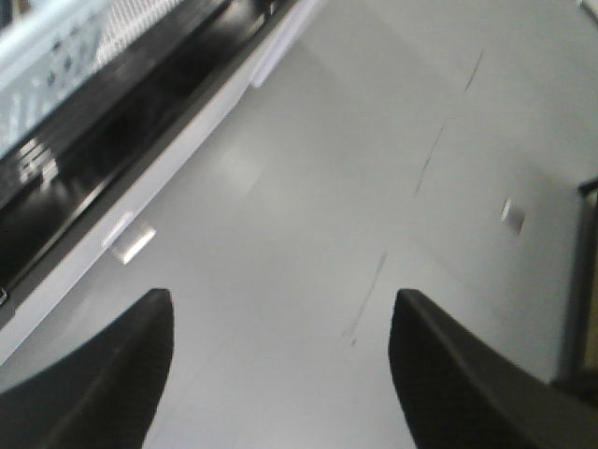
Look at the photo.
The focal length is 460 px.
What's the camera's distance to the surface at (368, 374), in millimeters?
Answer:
1154
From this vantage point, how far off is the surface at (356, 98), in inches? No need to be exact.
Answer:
61
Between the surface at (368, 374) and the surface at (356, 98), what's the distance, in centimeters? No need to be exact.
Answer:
87
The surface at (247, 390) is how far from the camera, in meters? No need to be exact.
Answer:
1.01
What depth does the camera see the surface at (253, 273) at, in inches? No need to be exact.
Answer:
44
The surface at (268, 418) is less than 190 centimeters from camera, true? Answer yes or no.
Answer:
Yes
